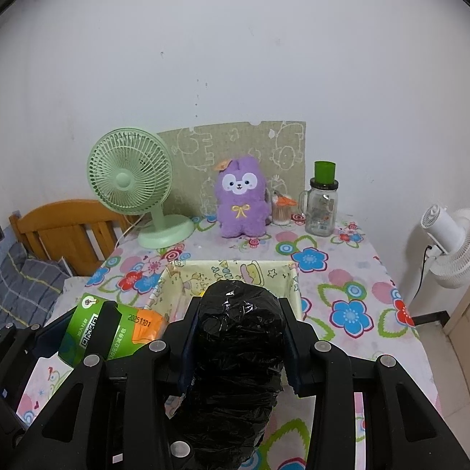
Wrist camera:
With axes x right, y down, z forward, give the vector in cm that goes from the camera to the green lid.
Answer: (19.7, -17.9, 46.9)
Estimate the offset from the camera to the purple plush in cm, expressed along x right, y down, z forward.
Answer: (1.2, -9.1, 54.9)
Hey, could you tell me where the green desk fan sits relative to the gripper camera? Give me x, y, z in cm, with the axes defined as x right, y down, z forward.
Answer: (-23.1, -16.6, 40.8)
